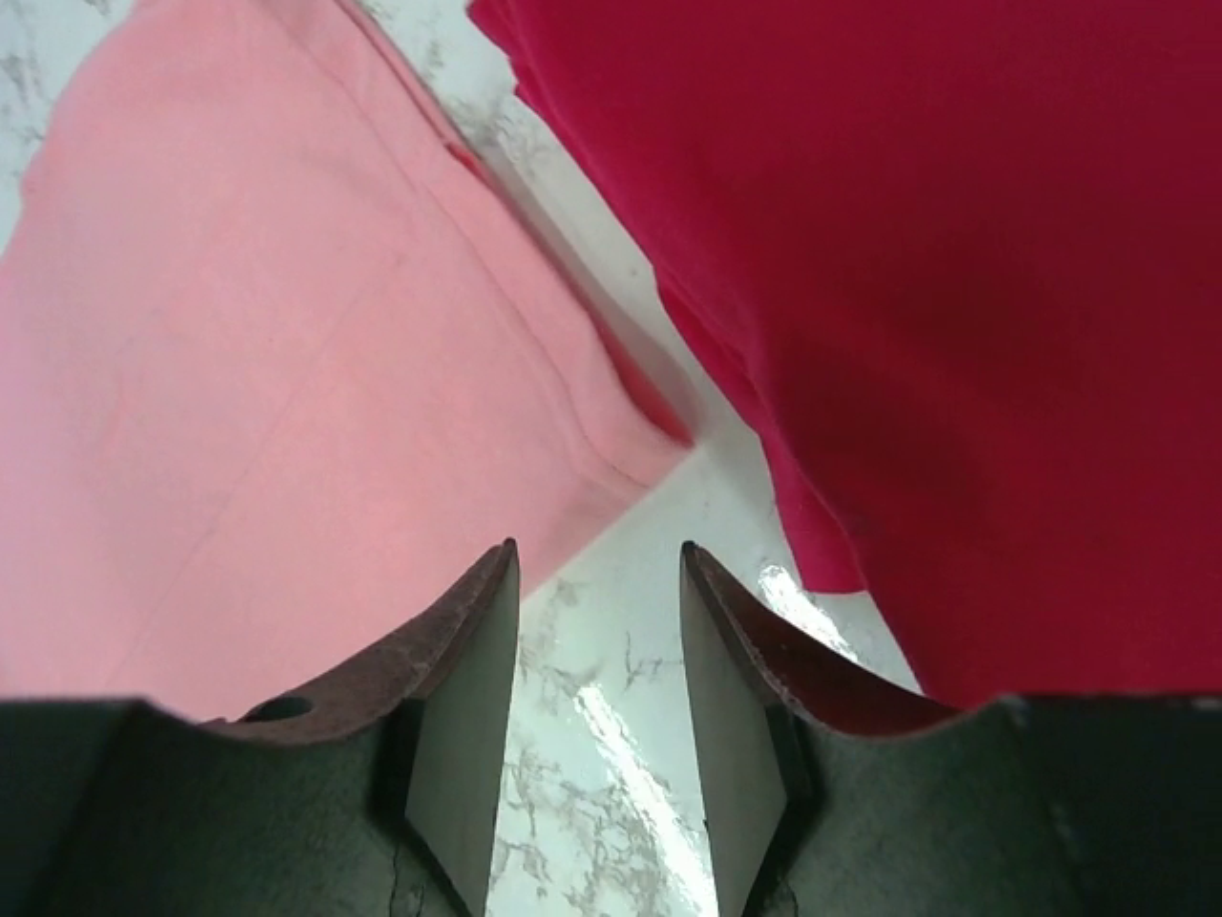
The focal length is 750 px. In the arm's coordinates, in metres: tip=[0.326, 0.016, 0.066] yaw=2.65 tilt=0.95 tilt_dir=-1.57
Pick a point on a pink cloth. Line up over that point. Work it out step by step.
Pink cloth: at (298, 371)
Where the gripper would land: (710, 528)
Offset right in the picture ≈ -0.165 m
Offset up in the picture ≈ 0.045 m
Picture right, in the arm's axes = (cos(yaw), sin(yaw)) = (cos(2.65), sin(2.65)) = (-0.882, 0.472)
Picture up, in the arm's axes = (-sin(yaw), cos(yaw)) = (-0.472, -0.882)
Move = offset right × picture right + offset up × picture up = -0.165 × (-0.882, 0.472) + 0.045 × (-0.472, -0.882) = (0.124, -0.118) m
Goal = tip + move = (0.326, 0.016) + (0.124, -0.118) = (0.450, -0.102) m
Length of the move = √(0.124² + (-0.118)²) = 0.171 m
Lined up before the move (within 0.02 m)? 0.171 ≥ 0.02, so no
